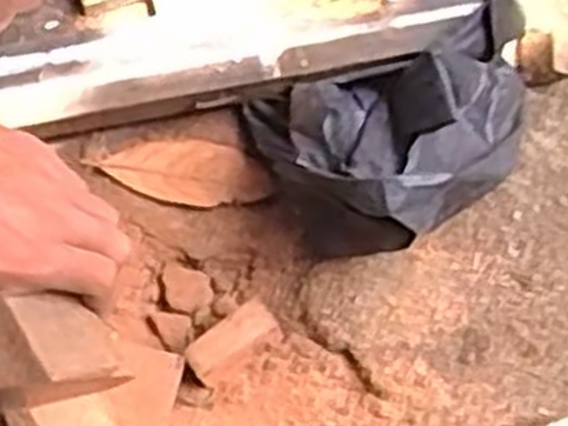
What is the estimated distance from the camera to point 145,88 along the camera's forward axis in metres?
0.61

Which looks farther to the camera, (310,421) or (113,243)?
(310,421)

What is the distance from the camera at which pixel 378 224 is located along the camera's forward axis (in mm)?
558

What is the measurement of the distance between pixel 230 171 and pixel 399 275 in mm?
120

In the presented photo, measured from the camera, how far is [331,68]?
24.66 inches

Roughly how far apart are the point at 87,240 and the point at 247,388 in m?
0.18

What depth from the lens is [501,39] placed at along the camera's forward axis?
2.094 feet

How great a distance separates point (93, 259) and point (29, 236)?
0.04 m

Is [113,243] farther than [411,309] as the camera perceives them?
No

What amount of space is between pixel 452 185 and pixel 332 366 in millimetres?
128

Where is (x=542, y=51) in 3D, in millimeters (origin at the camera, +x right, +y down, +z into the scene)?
(158, -99, 665)

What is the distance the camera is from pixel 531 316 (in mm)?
621

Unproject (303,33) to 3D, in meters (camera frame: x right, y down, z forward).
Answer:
(0.011, -0.108, 0.632)

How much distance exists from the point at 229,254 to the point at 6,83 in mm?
171

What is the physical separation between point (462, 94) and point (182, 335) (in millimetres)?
219

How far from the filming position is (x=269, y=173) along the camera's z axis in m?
0.64

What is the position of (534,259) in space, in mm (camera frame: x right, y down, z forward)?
(147, 28, 635)

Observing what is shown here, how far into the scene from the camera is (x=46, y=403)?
0.46m

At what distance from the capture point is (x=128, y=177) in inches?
25.20

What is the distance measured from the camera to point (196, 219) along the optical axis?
0.64 metres
